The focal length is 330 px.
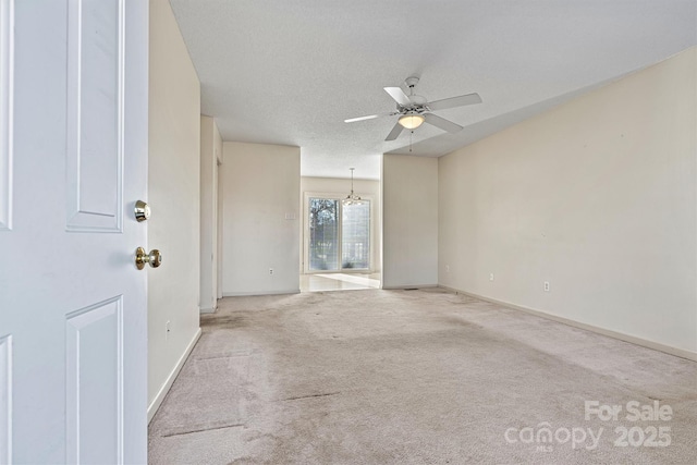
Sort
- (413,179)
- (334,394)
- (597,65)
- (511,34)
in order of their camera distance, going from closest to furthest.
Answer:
1. (334,394)
2. (511,34)
3. (597,65)
4. (413,179)

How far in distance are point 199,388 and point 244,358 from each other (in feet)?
1.73

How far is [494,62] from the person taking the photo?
113 inches

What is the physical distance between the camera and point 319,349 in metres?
2.85

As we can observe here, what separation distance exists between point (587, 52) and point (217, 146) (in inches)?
170

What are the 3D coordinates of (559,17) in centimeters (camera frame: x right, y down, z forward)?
(146, -148, 228)

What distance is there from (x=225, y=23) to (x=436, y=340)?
3.13m

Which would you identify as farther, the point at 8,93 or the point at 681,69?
the point at 681,69

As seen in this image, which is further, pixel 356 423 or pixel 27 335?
pixel 356 423

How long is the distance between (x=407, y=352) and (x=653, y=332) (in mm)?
2207

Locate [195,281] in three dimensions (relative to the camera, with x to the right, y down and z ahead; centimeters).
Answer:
(-139, 45, 301)

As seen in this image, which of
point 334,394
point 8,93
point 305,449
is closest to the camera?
point 8,93

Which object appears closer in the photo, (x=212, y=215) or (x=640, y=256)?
(x=640, y=256)

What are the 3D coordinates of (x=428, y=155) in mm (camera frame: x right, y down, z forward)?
(1514, -1463, 6238)

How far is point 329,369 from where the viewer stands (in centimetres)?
241

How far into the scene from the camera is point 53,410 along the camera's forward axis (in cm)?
56

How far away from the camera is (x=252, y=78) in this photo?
3184 mm

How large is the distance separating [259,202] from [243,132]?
115cm

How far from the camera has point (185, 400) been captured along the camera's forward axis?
76.5 inches

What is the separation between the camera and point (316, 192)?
27.4ft

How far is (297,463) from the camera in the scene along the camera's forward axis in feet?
4.66

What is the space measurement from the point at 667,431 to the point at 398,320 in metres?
2.40

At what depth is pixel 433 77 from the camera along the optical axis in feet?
10.3
